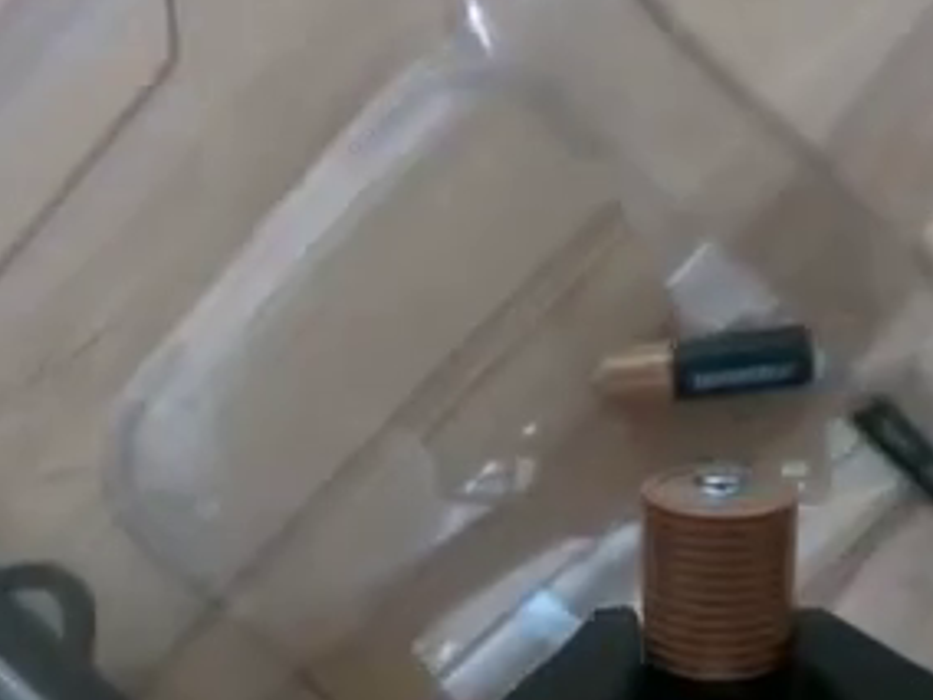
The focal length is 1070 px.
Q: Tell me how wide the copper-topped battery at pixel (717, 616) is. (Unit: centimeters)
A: 1.3 cm
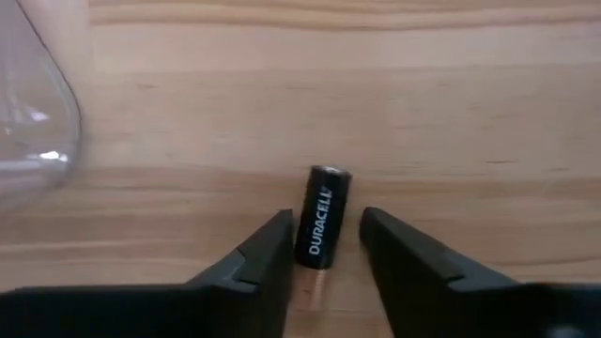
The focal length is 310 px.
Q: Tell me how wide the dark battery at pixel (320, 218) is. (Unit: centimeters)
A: 1.3 cm
